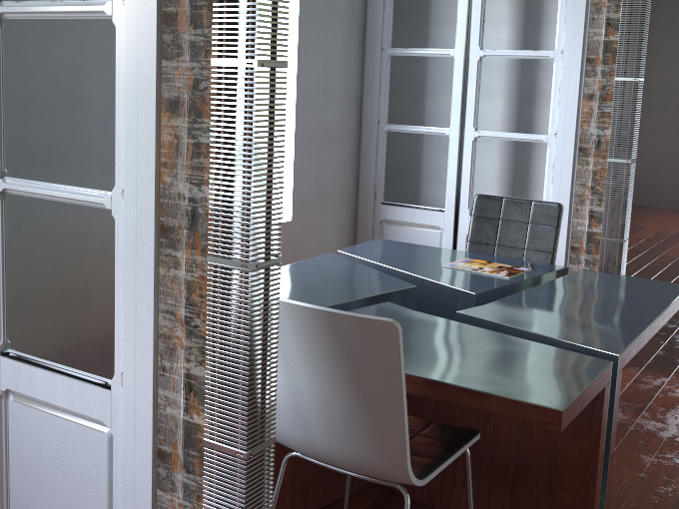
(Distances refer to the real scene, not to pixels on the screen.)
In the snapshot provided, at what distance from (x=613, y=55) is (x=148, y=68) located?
312 cm

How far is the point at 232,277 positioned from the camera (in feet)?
5.81

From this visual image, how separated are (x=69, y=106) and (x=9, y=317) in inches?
23.6

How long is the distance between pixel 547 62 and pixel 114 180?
11.4 feet

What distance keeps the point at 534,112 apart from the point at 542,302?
1970 millimetres

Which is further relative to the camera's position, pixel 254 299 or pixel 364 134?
pixel 364 134

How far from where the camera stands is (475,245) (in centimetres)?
424

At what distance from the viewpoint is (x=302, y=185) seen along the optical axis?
4719 millimetres

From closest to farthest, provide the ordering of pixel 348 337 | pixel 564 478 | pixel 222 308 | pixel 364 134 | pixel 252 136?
pixel 252 136
pixel 222 308
pixel 348 337
pixel 564 478
pixel 364 134

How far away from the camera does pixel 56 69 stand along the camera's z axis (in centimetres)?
203

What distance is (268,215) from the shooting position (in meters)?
1.77

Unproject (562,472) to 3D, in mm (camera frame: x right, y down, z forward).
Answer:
(674, 658, 2757)

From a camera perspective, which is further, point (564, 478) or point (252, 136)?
point (564, 478)

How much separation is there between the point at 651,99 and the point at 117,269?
9.72m

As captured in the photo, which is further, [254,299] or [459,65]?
[459,65]

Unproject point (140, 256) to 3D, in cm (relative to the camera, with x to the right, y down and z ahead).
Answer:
(-44, 1, 194)

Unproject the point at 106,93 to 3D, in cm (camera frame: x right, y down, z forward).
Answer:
(-53, -36, 196)

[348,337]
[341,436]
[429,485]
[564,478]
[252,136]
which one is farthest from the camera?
[429,485]

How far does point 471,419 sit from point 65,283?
1449 mm

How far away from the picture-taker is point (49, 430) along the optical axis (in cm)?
223

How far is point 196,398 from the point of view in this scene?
1.90 m

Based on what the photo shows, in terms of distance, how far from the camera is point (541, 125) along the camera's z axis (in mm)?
4974

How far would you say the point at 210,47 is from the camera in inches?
68.6
